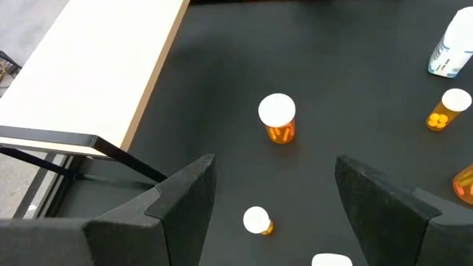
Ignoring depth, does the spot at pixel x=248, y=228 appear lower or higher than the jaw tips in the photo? Lower
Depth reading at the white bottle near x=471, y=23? 304 millimeters
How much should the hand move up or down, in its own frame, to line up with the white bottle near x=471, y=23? Up 65 millimeters
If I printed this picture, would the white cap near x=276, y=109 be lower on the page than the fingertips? No
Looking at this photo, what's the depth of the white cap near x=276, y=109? 321 millimeters
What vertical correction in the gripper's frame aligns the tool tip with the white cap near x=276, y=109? Down 36 millimeters
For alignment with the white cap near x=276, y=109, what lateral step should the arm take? Right 20 millimeters
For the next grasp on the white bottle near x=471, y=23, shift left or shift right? Right
